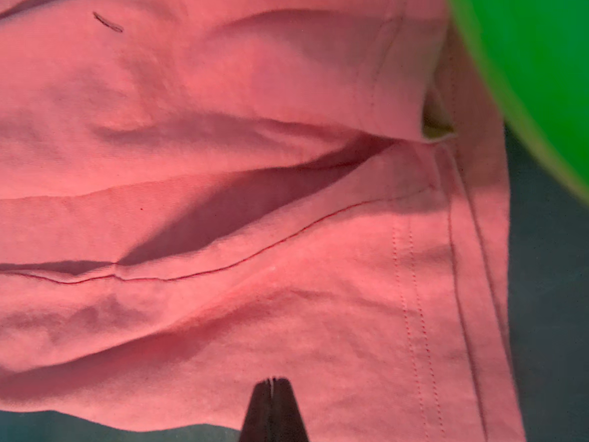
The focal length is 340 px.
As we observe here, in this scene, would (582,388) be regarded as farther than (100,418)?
No

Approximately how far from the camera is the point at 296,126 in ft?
0.448

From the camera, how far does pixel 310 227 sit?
5.48 inches

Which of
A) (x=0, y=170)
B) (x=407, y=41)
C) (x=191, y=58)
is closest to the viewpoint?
(x=407, y=41)

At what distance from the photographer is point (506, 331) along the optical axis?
142 mm

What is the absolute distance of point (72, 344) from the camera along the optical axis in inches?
7.33

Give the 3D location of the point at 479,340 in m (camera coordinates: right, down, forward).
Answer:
(0.074, 0.045, 0.144)

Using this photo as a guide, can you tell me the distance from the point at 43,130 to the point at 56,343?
0.117 metres

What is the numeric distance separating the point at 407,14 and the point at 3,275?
0.815ft

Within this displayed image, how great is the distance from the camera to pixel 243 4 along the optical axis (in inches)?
5.02

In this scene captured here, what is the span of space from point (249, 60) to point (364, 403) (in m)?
0.150

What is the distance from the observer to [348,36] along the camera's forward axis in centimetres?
12.2

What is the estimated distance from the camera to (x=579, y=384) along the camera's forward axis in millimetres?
142

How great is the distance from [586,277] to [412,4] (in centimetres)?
11.0

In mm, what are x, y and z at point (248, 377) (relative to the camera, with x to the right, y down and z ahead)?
(-24, 73, 168)

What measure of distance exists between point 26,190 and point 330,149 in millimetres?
163

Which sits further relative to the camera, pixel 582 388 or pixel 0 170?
pixel 0 170

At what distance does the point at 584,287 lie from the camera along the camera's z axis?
0.132 meters

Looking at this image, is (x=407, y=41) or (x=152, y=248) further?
(x=152, y=248)

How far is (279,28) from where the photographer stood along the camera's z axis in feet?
0.415

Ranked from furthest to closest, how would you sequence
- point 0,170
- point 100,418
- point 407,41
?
point 100,418 > point 0,170 > point 407,41

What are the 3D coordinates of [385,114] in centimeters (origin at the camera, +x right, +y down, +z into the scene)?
(3.0, -3.4, 11.8)

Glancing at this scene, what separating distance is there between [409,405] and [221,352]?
8.9cm
